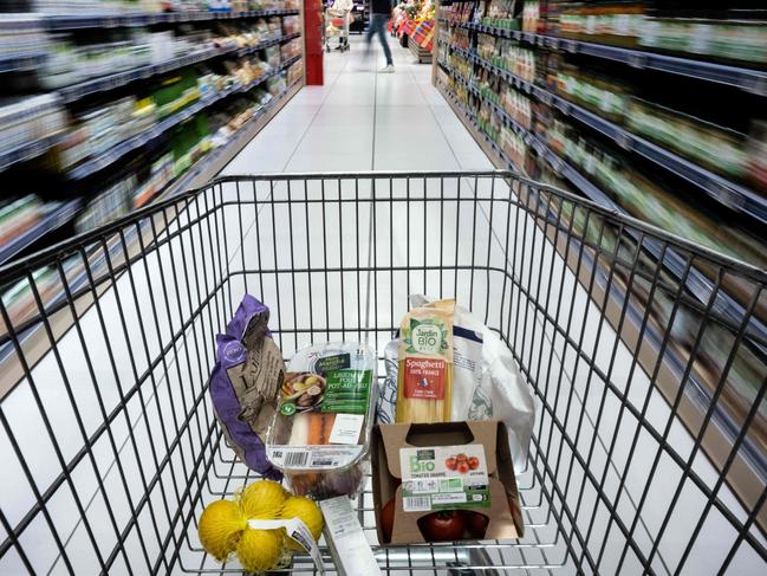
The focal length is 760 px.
(1) Can the hand, opened 4 in, get around the yellow lemon at (221,528)? Answer yes or no.
Solution: yes
(2) Tell me how wide the cardboard box of tomatoes is. (in inches)
Solution: approx. 8.0 in
(3) So how far is the yellow lemon at (221,528) from the cardboard box of tomatoes at (444,483), in inches?
Solution: approx. 12.0 in
(4) Say how far the red tomato at (443,525) is from the purple plastic bag at (248,384). (in inches)
Solution: approx. 13.3 in
